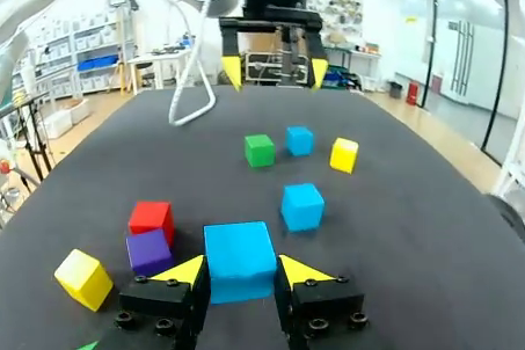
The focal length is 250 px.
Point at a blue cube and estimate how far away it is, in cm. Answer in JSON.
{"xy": [304, 204], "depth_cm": 20.6}
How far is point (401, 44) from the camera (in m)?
3.943
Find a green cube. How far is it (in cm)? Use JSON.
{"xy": [260, 146], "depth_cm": 30.0}
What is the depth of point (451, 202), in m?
0.249
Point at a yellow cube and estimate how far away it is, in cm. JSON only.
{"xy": [82, 276], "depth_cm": 12.7}
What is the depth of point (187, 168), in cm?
30.5
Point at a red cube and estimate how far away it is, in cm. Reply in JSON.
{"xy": [152, 216], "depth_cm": 18.7}
